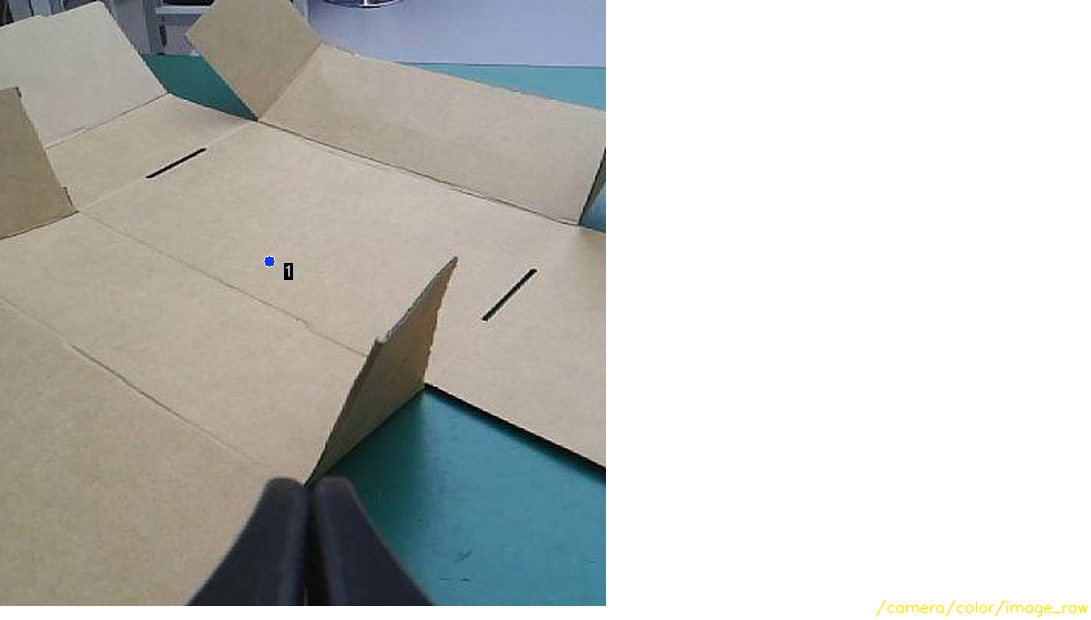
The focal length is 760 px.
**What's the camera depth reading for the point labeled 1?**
Roughly 46.7 cm

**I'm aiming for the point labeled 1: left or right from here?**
Left

